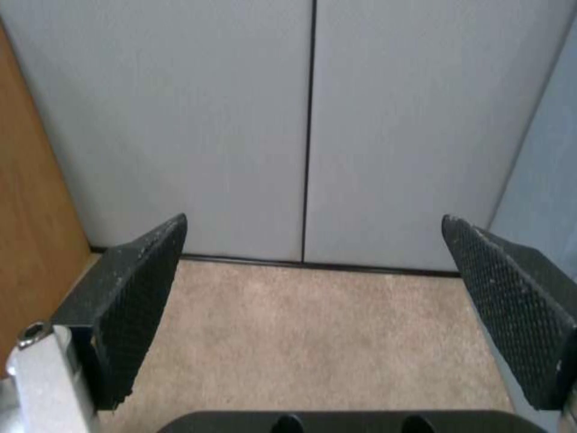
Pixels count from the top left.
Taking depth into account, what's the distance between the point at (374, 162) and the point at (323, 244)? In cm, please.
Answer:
19.4 centimetres
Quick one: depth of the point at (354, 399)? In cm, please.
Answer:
54.3 centimetres
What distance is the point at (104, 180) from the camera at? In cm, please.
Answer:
64.1 centimetres
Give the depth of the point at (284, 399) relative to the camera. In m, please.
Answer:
0.538 metres
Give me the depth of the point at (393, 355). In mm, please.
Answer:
599 millimetres
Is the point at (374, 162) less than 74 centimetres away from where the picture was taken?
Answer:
yes
